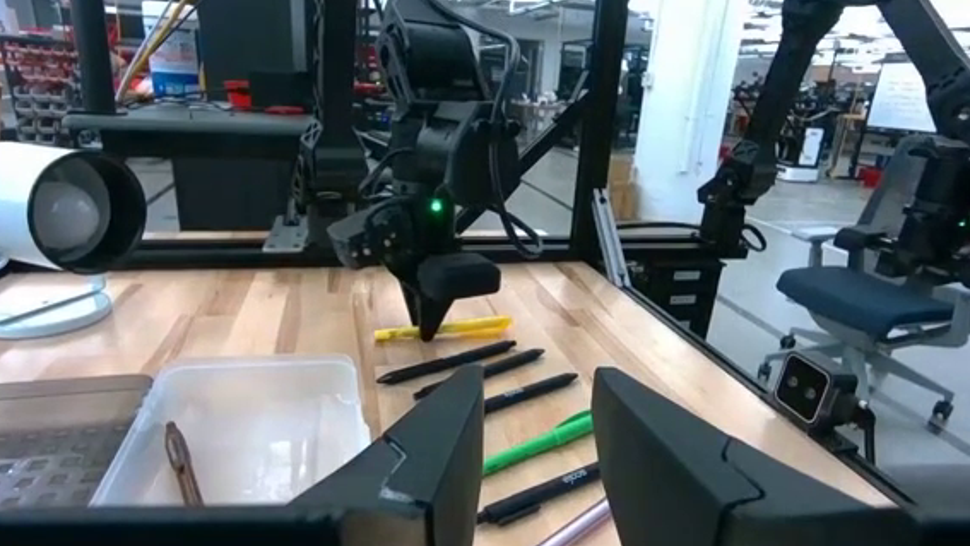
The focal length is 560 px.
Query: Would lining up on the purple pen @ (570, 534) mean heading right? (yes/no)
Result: yes
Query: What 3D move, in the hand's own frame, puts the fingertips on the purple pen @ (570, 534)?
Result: right by 3.7 cm, then down by 18.7 cm, then forward by 15.7 cm
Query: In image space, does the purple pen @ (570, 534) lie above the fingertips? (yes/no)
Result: no
